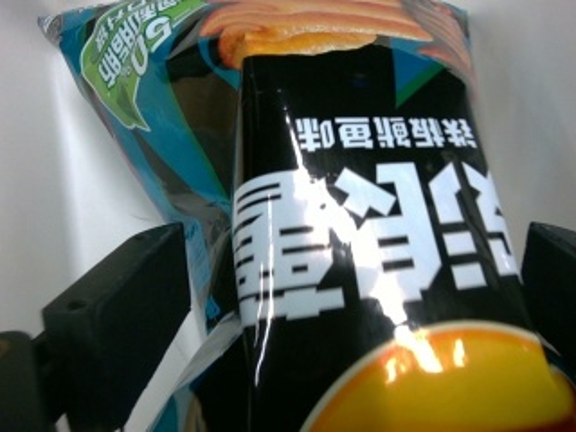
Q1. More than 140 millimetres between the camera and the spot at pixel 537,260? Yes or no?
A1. No

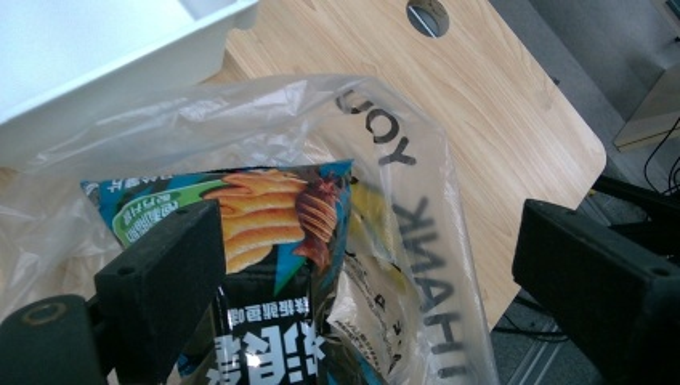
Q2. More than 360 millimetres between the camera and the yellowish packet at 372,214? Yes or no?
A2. No

